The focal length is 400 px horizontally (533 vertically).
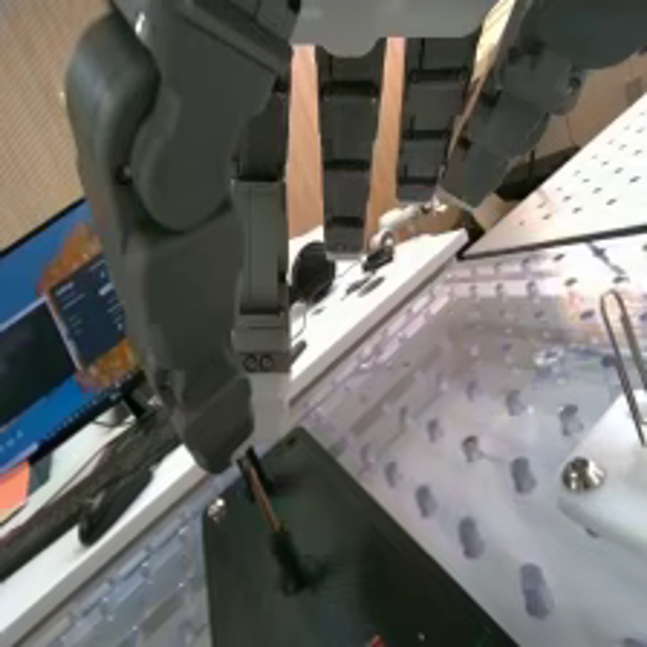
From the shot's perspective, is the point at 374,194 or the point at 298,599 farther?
the point at 374,194

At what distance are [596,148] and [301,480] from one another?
37.3 centimetres

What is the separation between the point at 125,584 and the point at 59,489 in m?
0.86

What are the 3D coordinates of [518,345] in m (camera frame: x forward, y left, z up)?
(0.191, -0.092, -0.009)

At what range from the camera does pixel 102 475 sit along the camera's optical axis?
2.337ft

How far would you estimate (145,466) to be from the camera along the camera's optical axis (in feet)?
2.09

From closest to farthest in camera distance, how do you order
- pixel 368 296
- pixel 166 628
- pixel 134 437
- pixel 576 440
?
pixel 576 440, pixel 166 628, pixel 368 296, pixel 134 437

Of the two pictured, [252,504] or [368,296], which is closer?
[252,504]

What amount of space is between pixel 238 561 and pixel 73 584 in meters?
0.45

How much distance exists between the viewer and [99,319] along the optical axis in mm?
832

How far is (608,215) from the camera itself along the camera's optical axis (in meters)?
0.25

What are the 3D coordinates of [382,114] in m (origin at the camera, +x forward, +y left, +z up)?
(2.771, -0.386, 1.100)

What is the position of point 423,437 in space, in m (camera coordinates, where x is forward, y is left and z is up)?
(0.177, -0.043, -0.039)

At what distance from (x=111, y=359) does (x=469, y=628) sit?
0.89m

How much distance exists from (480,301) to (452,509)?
0.14 meters

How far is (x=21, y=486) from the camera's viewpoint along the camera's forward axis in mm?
769

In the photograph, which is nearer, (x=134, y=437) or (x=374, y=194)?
(x=134, y=437)

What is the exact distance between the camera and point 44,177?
217.0 cm

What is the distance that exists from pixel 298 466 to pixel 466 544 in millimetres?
99

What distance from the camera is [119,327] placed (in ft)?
2.75

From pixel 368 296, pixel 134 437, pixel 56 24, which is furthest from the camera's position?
pixel 56 24

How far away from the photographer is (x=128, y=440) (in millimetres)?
823

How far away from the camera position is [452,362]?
215mm
